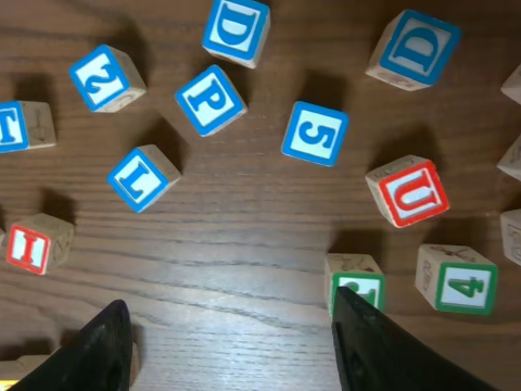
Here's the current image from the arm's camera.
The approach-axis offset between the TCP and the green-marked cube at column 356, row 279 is 3.8 inches.
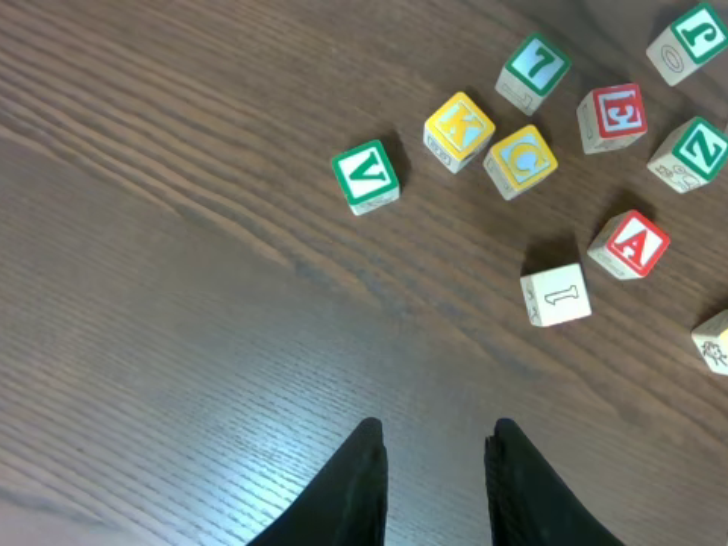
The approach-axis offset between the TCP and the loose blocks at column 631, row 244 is 7.5 inches.
